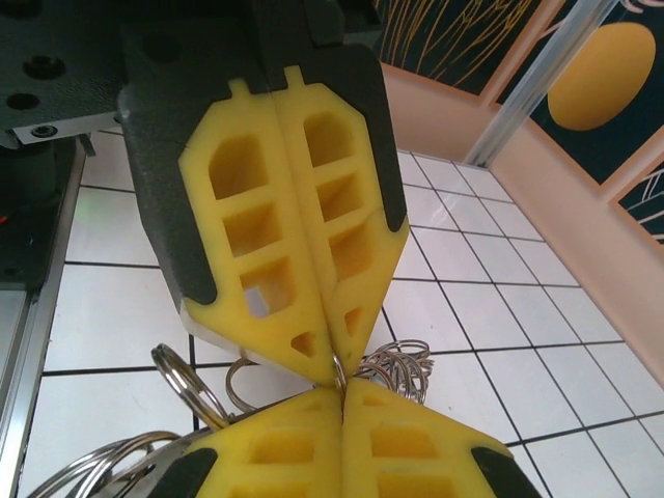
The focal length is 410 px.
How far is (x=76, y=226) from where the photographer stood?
364 mm

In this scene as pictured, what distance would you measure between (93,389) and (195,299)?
264 mm

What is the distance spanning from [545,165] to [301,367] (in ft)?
2.717

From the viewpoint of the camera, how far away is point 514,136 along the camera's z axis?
84.3 centimetres

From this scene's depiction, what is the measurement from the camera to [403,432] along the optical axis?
0.231 feet

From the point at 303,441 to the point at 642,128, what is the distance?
0.776 m

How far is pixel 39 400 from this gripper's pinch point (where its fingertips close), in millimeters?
262

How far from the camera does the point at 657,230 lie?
0.603m

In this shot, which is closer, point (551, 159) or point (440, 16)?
point (440, 16)

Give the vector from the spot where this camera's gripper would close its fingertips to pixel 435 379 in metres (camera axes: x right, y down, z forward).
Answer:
(0.100, 0.090, 0.311)

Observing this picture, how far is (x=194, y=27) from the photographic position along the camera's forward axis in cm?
7.1

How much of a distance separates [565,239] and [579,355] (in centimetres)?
27.6

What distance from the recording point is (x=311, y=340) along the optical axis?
86 millimetres

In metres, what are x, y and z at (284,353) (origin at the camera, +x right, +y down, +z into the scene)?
(-0.009, 0.020, 0.082)

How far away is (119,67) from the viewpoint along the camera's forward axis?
0.270ft

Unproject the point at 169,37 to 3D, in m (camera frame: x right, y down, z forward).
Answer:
(-0.028, -0.037, 0.070)

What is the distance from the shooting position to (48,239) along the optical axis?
337 mm

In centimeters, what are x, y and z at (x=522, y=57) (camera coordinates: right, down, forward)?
(35.3, -36.2, 75.1)

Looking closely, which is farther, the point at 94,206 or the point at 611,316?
the point at 611,316

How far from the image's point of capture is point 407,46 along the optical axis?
0.677 metres

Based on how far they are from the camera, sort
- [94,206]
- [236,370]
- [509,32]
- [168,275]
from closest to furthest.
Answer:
[168,275] → [236,370] → [94,206] → [509,32]

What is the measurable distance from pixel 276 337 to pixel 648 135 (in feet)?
2.498

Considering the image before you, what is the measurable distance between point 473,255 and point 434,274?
101 mm

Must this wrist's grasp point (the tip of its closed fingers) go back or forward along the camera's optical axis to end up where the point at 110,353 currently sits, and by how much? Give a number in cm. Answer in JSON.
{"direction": "forward", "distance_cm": 20.7}

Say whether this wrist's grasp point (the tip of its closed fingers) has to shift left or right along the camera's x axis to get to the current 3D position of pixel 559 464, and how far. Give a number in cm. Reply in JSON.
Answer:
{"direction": "right", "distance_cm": 21.8}

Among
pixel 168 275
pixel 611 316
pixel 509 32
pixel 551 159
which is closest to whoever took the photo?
pixel 168 275

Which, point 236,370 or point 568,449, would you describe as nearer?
point 236,370
